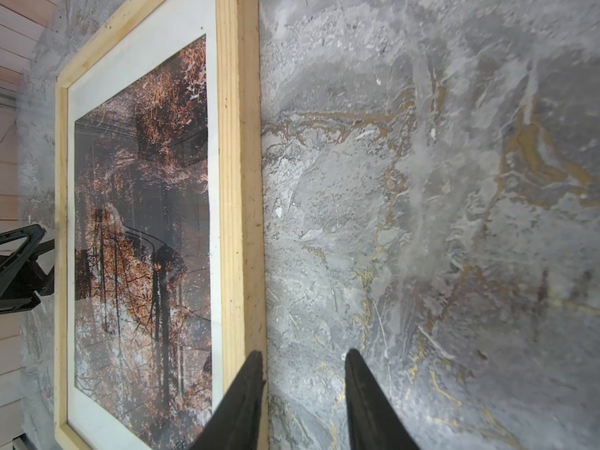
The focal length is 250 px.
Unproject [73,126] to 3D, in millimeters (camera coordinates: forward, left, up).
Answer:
(329, 294, 121)

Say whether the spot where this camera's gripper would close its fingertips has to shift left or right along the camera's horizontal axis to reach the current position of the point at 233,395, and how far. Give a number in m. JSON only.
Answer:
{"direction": "left", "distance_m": 0.019}

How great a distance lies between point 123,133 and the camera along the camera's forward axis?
0.829 ft

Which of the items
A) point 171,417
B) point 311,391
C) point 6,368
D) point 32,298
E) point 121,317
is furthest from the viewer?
point 6,368

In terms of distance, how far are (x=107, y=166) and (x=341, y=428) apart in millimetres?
313

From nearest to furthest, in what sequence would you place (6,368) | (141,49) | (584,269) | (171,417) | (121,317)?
(584,269) < (171,417) < (141,49) < (121,317) < (6,368)

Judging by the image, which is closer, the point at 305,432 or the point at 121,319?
the point at 305,432

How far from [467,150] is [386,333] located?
0.09 metres

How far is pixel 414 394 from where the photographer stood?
116mm

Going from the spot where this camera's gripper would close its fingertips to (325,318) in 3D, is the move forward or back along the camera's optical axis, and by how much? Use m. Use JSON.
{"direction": "forward", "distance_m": 0.047}

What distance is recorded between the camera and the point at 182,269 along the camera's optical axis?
198mm

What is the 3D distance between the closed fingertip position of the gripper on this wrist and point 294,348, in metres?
0.06

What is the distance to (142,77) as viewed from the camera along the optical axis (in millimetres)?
231

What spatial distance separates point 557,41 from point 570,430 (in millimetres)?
130

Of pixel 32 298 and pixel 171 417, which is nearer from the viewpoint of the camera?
pixel 171 417

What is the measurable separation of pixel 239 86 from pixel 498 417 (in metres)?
0.20

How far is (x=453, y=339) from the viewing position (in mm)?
108

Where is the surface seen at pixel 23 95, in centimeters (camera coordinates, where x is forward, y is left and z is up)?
(54.2, 59.2, 26.2)

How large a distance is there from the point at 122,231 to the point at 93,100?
161 millimetres

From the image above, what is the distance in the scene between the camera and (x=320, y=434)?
0.471ft

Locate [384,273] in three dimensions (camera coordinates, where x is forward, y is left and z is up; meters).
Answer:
(0.123, -0.042, -0.022)

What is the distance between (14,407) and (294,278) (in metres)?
0.85

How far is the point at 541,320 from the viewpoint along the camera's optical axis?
92 mm

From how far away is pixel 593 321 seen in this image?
0.279 ft

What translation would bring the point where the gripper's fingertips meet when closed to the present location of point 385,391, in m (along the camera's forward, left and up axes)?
(0.028, -0.042, -0.027)

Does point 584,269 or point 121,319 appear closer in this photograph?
point 584,269

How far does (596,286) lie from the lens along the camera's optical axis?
0.09 m
